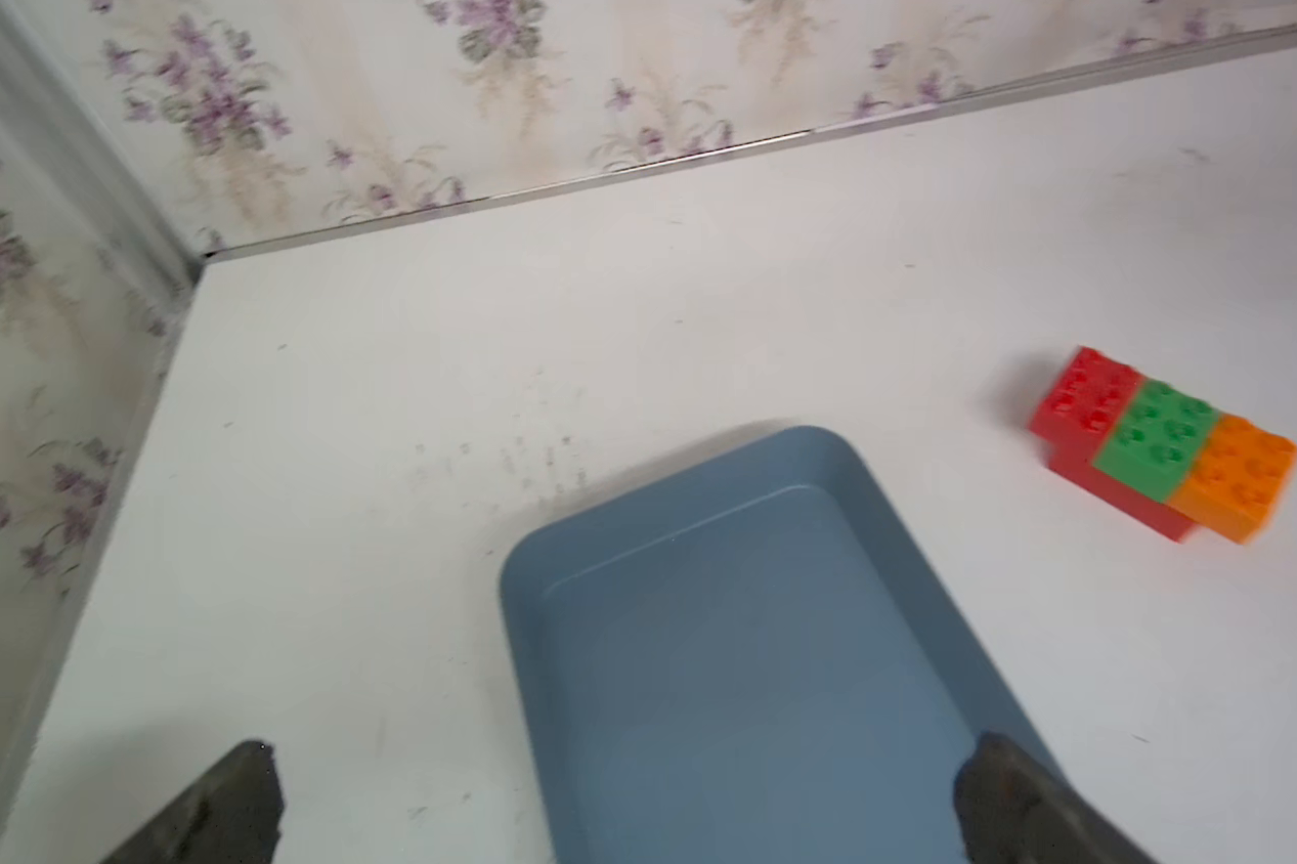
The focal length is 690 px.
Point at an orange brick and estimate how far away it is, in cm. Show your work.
Pixel: (1226, 498)
Opposite edges: (1207, 528), (1261, 430)
Size in pixels = sqrt((1261 - 1207)**2 + (528 - 430)**2) = 112 px
Physical size ~ 5.2 cm
Distance = focal length * physical size / size in pixels = 690 * 5.2 / 112 = 32.0 cm
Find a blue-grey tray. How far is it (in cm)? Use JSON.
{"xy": [763, 689], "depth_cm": 31.9}
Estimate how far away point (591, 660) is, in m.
0.339
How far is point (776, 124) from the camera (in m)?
0.592
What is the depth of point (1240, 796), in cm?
27.1
